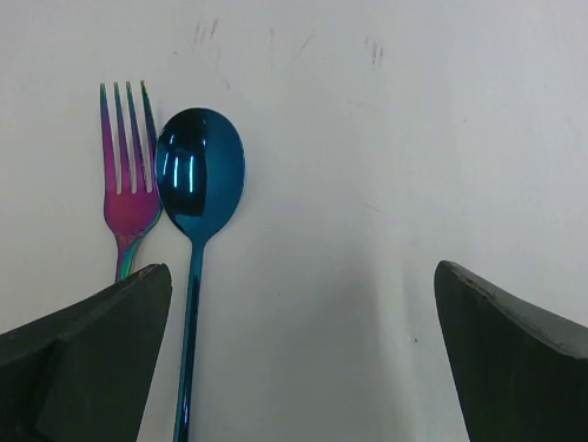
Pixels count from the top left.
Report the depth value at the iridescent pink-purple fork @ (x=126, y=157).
It's 21.5 cm away.
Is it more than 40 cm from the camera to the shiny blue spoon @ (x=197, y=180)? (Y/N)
N
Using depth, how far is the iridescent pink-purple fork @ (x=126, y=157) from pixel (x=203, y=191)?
roughly 4.9 cm
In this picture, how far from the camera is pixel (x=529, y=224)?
Depth: 19.6 cm.
